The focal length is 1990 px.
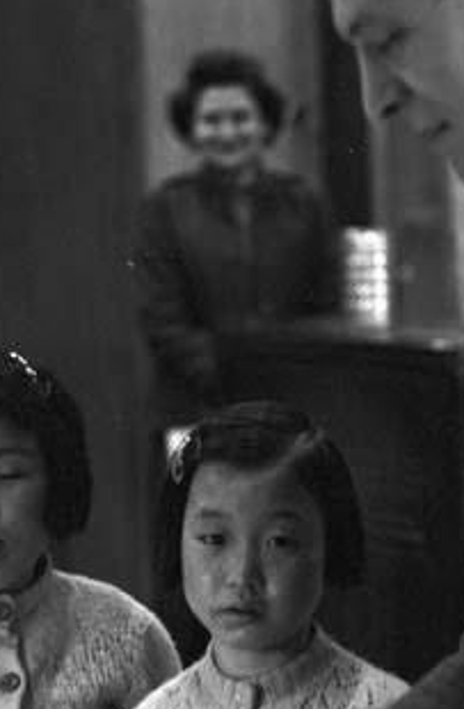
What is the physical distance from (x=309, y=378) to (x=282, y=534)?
0.14 metres

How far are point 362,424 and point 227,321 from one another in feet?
0.49

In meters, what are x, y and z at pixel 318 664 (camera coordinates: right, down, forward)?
(0.08, 0.27, 1.74)

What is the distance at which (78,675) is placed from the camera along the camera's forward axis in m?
1.82

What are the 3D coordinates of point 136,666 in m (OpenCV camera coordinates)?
(-0.09, 0.28, 1.81)

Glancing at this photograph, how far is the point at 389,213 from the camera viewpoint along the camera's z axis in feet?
5.71

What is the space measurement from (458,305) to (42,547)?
44 centimetres

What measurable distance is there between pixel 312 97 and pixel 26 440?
399 mm

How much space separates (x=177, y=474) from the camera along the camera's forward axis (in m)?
1.76

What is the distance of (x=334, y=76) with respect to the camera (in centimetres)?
173

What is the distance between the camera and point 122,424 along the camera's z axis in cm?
178

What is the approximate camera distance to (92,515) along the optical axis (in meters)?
1.80

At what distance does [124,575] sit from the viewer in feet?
5.92

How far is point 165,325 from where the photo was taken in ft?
5.81

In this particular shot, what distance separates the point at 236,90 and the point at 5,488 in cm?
41

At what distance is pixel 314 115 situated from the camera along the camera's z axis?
1.75 m

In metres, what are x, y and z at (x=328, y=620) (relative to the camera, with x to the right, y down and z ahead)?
(0.08, 0.24, 1.75)

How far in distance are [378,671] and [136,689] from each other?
229mm
